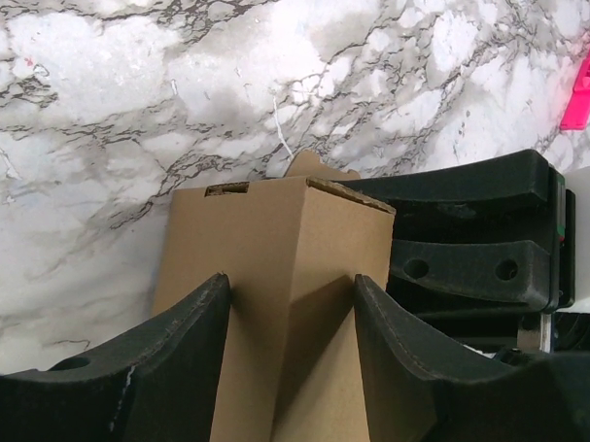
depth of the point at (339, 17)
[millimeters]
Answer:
252
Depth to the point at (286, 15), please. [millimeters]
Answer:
228
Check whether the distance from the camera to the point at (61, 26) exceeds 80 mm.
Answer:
yes
